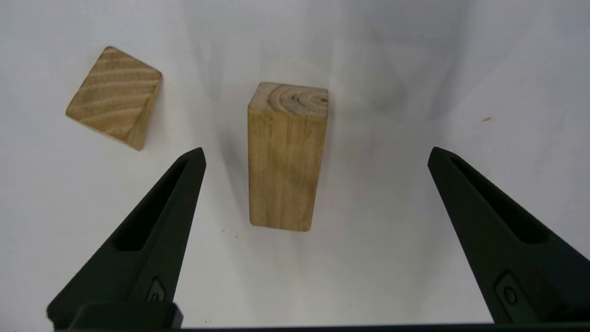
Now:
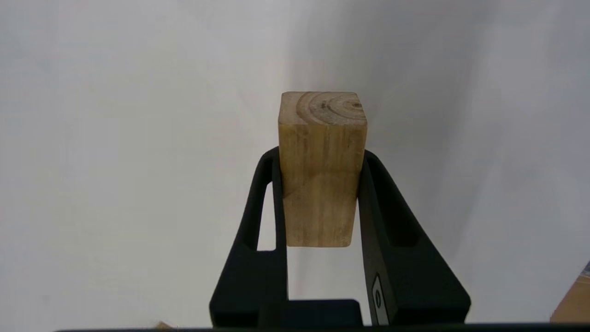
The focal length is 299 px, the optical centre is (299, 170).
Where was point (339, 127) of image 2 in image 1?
moved
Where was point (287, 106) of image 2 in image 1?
moved
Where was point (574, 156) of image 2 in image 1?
out of view
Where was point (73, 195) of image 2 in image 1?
out of view
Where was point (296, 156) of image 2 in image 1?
moved
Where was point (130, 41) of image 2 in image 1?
out of view
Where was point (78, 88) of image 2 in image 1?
out of view
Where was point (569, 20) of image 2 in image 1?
out of view
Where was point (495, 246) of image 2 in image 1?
out of view
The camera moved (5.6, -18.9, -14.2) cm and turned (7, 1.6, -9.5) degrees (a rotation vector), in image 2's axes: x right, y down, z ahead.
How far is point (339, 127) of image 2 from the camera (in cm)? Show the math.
Match in image 1: it moved, so can't triangulate
Depth ≈ 10.0 cm
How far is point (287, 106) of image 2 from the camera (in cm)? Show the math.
Match in image 1: it moved, so can't triangulate
Depth ≈ 11.2 cm
